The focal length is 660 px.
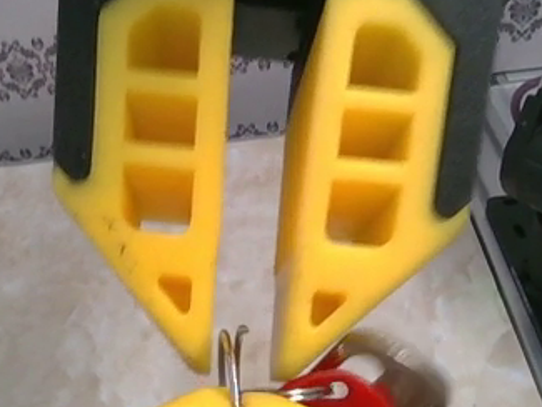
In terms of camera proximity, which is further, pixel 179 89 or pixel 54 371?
pixel 54 371

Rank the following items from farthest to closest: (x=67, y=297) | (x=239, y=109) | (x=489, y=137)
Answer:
(x=239, y=109) > (x=489, y=137) > (x=67, y=297)

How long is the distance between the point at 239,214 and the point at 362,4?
482 mm

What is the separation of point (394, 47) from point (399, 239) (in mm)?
30

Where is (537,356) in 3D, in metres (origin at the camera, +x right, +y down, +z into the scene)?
(0.170, 0.097, 0.431)

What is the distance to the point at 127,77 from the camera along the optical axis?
9.8 centimetres

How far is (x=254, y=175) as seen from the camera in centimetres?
62.0

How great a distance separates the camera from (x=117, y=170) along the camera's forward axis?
0.099m

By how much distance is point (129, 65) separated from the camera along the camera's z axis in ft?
0.325

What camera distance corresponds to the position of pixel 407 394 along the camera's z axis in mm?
416

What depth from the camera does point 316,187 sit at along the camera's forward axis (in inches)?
3.98

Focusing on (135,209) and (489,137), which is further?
(489,137)

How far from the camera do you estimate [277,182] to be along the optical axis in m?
0.608

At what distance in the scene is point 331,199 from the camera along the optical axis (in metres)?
0.106

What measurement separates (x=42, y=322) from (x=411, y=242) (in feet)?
1.487

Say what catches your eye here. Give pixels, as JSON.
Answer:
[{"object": "red-headed key", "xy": [356, 402]}]

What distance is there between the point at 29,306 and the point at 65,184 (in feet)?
1.500

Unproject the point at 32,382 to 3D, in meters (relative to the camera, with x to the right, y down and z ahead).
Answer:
(-0.169, 0.127, 0.456)
